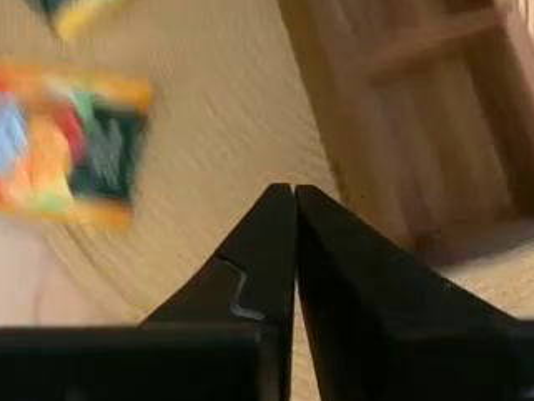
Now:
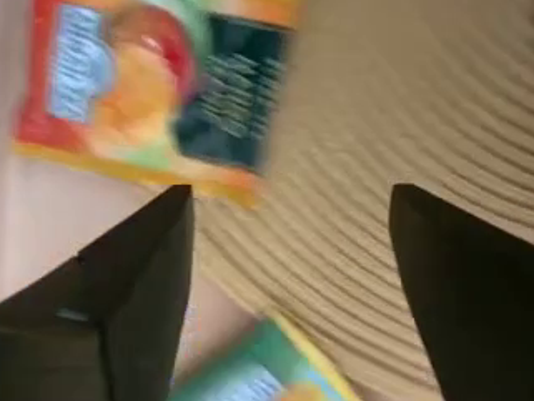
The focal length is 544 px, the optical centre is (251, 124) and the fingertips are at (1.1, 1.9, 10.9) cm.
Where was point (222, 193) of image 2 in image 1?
[100, 224]
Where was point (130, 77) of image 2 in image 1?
[39, 145]
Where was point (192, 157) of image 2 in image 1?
[79, 200]
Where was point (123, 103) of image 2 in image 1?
[33, 164]
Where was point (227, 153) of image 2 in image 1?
[104, 197]
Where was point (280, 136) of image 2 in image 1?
[143, 184]
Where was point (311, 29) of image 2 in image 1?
[162, 111]
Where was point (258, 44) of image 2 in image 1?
[125, 120]
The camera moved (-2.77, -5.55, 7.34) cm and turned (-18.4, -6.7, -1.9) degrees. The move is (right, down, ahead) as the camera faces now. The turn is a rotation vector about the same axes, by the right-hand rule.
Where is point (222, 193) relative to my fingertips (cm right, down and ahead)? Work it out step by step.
Match in image 1: (100, 224)
Lens distortion: small
Without the rotation = (100, 224) rotated by (18.4, 6.7, 1.9) degrees = (168, 43)
Parallax in y = 43 - 193 = -150 px
Pixels from centre = 43 - 124 = -81 px
Depth = (focal length * move down - pixels from centre * move ahead) / parallax = (544 * (-5.55) - (-81) * 7.34) / (-150) = (-3019.2 - (-594.54)) / (-150) = -2424.66 / (-150) = 16.2 cm
Right of the camera = (x - centre x) * depth / focal length = (222 - 251) * 16.2 / 544 = -0.9 cm
Down from the camera = (y - centre y) * depth / focal length = (193 - 124) * 16.2 / 544 = 2.1 cm
Offset = (right, down, depth) - fingertips = (-0.9, 2.1, 16.2) - (1.1, 1.9, 10.9) = (-2.0, 0.2, 5.3) cm
Between the fingers? no
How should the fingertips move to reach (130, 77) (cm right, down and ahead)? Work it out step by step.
Match in image 1: (39, 145)
Lens distortion: small
Without the rotation = (39, 145) rotated by (18.4, 6.7, 1.9) degrees = (105, -38)
Parallax in y = -38 - 77 = -115 px
Pixels from centre = -38 - 124 = -162 px
Depth = (focal length * move down - pixels from centre * move ahead) / parallax = (544 * (-5.55) - (-162) * 7.34) / (-115) = (-3019.2 - (-1189.08)) / (-115) = -1830.12 / (-115) = 15.9 cm
Right of the camera = (x - centre x) * depth / focal length = (130 - 251) * 15.9 / 544 = -3.5 cm
Down from the camera = (y - centre y) * depth / focal length = (77 - 124) * 15.9 / 544 = -1.4 cm
Offset = (right, down, depth) - fingertips = (-3.5, -1.4, 15.9) - (1.1, 1.9, 10.9) = (-4.6, -3.3, 5.0) cm
Between the fingers? no
